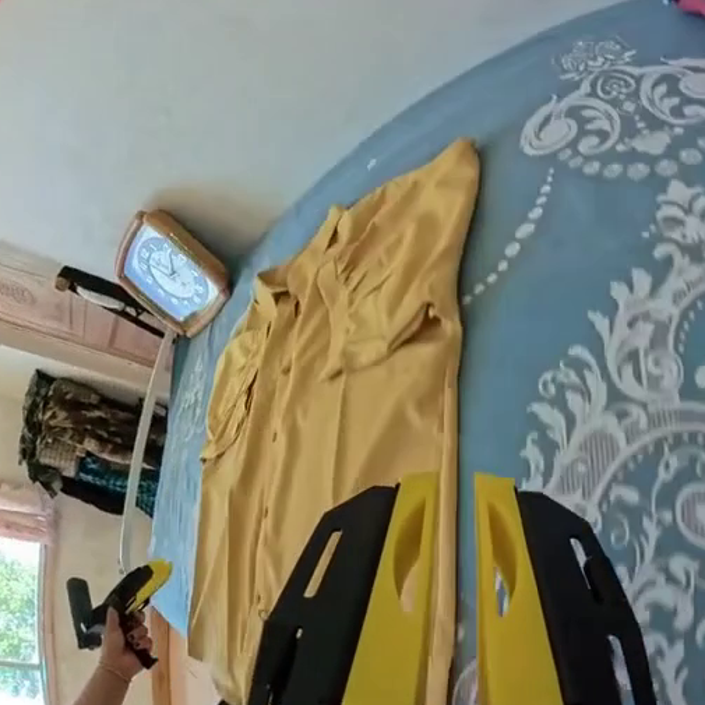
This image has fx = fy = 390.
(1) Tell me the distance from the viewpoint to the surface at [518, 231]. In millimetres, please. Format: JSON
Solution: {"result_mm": 414}
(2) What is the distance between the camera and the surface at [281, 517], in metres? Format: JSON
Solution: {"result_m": 0.557}
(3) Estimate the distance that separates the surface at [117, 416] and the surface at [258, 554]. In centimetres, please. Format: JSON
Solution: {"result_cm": 260.3}
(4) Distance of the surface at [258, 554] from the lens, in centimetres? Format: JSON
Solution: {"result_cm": 56.7}
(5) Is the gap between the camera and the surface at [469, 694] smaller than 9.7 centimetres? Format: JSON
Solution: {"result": false}
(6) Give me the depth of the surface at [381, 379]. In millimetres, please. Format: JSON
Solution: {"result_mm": 479}
